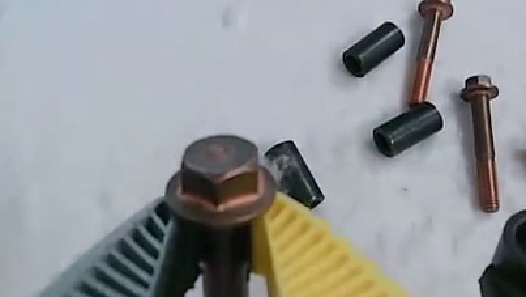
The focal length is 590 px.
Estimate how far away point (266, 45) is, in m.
0.350
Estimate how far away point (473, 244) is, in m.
0.295
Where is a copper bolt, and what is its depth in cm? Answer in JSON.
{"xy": [478, 92], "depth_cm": 32.4}
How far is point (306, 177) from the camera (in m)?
0.295
